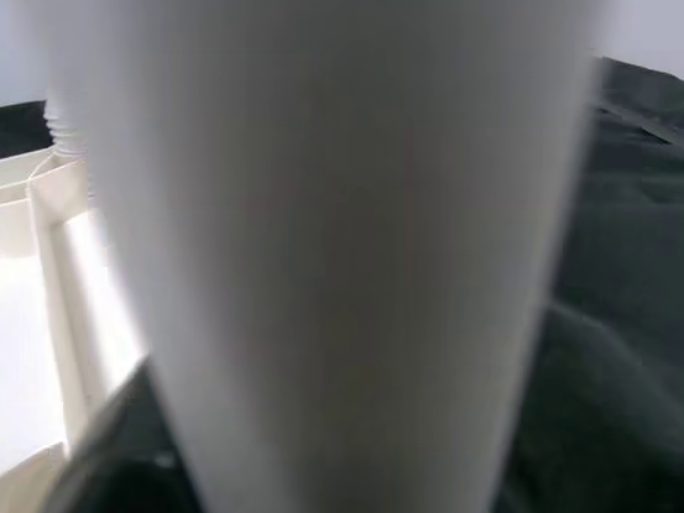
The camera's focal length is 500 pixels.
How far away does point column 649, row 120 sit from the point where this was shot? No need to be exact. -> 0.40 m
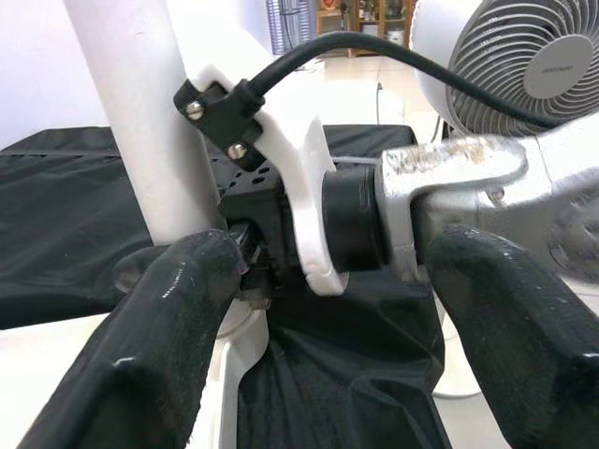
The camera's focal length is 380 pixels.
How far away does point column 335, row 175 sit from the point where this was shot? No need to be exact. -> 0.16 m
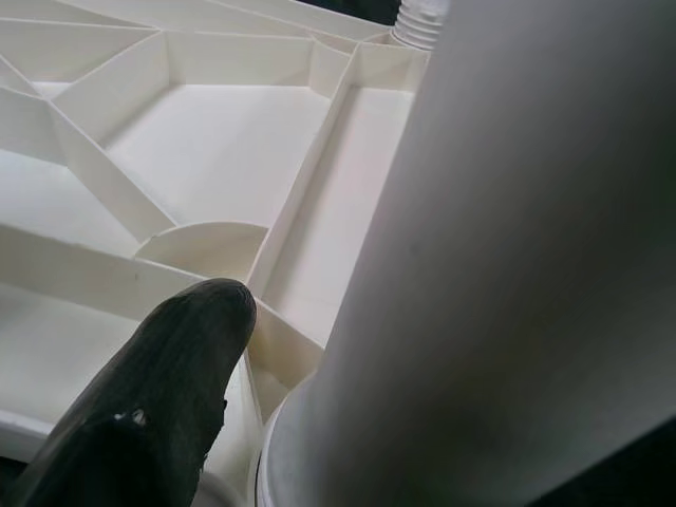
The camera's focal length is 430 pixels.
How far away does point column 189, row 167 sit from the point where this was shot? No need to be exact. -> 0.22 m
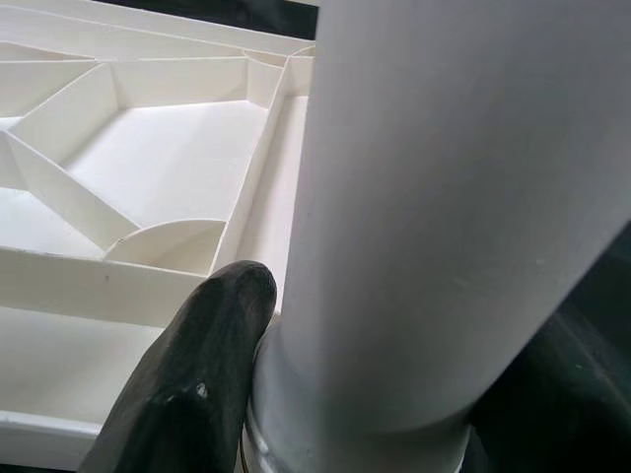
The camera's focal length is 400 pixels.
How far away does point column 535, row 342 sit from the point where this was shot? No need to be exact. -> 0.06 m
